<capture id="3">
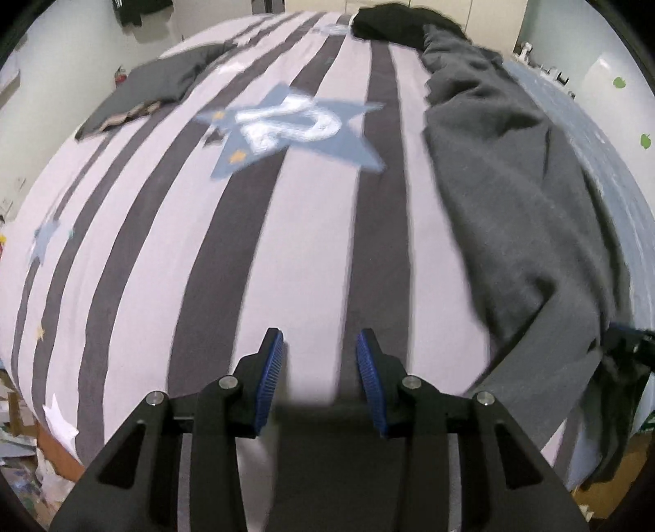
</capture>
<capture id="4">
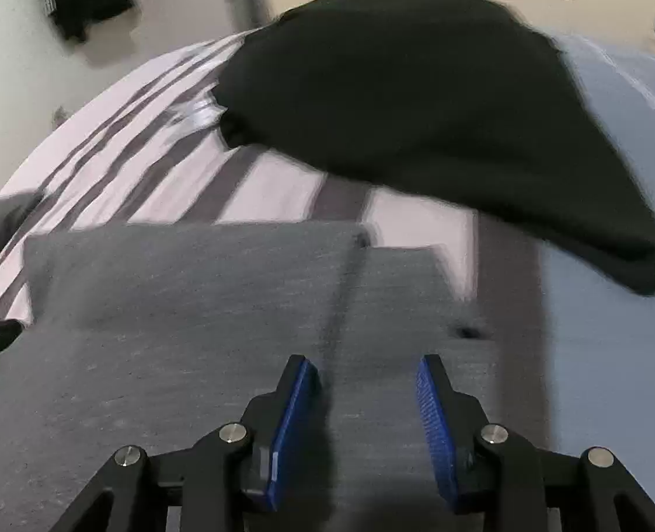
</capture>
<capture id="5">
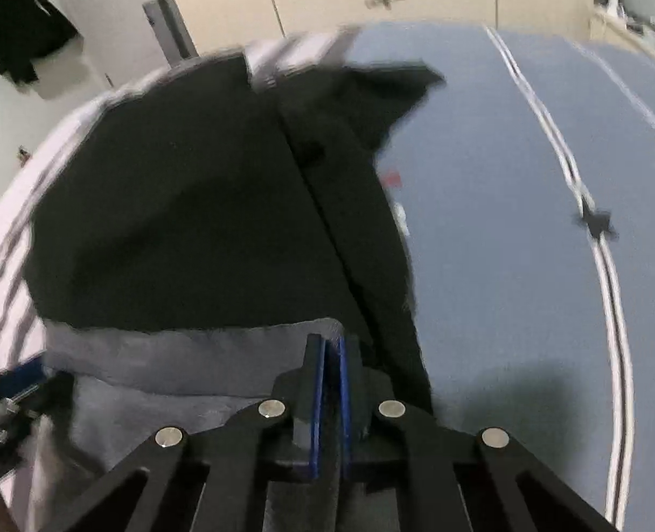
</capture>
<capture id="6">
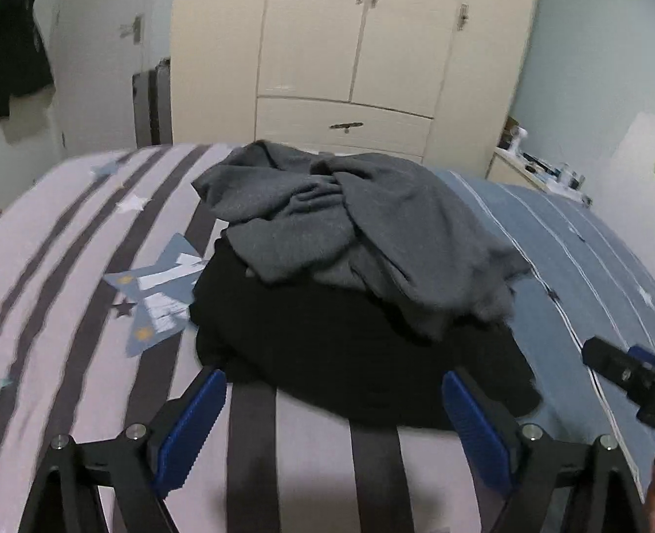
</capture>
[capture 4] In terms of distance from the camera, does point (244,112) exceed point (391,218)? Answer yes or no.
yes

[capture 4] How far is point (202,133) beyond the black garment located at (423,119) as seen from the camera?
Point (202,133) is 16.4 cm farther back.

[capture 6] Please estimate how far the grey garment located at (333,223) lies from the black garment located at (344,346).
Roughly 9.1 cm.

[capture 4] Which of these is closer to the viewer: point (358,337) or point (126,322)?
Going with point (358,337).

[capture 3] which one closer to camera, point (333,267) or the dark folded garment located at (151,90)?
Looks like point (333,267).

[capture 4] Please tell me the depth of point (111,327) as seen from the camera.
15.9 cm from the camera.

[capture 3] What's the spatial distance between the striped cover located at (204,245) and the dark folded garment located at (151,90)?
Around 36.1 cm.

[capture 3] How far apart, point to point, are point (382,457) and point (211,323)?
They're about 12.4 cm apart.

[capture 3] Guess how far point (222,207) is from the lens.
Depth: 17.2 cm.

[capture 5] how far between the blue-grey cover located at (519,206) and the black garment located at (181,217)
Close to 23.5 cm.

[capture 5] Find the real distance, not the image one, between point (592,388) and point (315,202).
~21.5 cm

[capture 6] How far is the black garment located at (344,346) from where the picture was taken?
Its depth is about 22.2 cm.

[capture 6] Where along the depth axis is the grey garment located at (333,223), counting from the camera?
Its depth is about 21.9 cm.

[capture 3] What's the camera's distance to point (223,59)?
33.6 cm from the camera.

